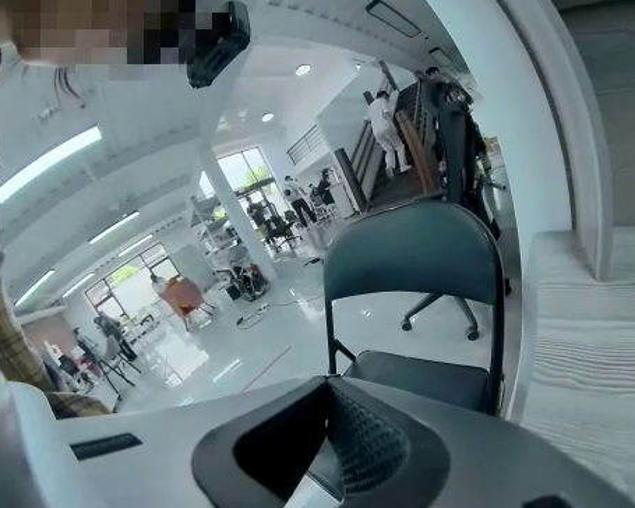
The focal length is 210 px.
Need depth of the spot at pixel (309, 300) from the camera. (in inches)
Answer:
85.6 in
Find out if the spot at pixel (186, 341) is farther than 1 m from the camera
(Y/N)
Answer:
Y
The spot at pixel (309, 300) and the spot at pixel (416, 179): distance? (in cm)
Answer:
275.5 cm
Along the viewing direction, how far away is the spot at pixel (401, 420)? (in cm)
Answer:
5.8 cm
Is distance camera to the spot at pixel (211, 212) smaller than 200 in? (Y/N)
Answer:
Y
